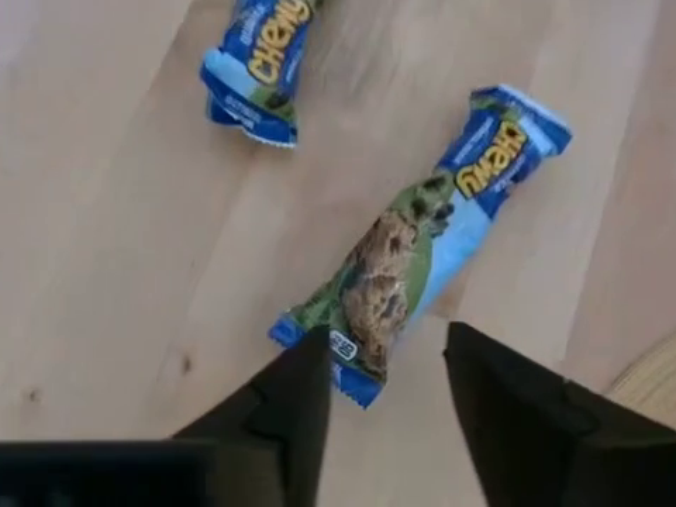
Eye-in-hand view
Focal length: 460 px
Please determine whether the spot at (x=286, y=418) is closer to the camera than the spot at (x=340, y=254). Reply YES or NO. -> YES
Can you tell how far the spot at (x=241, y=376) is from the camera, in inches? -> Its depth is about 7 in.
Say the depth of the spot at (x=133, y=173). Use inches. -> That's 7 in.
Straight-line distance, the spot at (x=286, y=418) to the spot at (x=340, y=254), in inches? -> Best guess: 5 in.
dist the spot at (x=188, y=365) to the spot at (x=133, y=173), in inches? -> It's about 3 in.
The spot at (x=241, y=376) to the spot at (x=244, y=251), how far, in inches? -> About 2 in apart.
